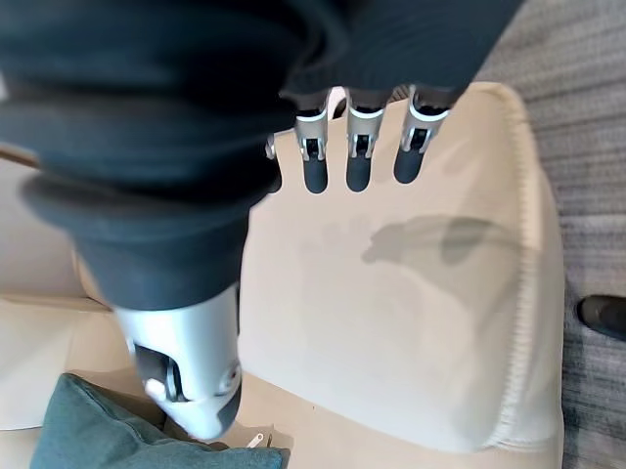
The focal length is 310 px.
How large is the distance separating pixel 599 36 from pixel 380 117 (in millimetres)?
722

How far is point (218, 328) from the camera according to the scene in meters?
0.066

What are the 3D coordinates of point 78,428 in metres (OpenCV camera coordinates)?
(-0.350, 0.286, 0.491)

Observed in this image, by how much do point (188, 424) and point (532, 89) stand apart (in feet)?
2.539

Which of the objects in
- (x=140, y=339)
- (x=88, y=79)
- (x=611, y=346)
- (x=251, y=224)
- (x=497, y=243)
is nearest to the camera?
(x=88, y=79)

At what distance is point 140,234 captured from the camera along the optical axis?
0.158ft

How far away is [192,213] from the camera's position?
0.049 metres

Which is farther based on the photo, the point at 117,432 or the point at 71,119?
the point at 117,432

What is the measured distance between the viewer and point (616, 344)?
0.468 m

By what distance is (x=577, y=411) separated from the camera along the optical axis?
485 millimetres

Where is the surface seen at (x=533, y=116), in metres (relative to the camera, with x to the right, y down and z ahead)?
(0.439, -0.247, 0.578)

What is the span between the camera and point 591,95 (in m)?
0.529

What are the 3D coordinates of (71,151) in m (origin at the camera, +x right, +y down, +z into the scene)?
(-0.032, -0.014, 0.043)

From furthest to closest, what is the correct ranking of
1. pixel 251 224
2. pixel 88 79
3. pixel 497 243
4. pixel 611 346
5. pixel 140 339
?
1. pixel 611 346
2. pixel 251 224
3. pixel 497 243
4. pixel 140 339
5. pixel 88 79

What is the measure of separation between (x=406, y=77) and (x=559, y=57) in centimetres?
75.1

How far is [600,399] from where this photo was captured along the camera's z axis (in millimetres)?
471

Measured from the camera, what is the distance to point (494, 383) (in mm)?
153

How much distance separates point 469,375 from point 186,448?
1.423 feet

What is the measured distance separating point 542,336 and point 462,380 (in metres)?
0.043

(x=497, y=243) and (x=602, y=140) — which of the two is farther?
(x=602, y=140)

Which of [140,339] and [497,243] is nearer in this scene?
[140,339]

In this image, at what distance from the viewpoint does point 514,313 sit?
149 millimetres
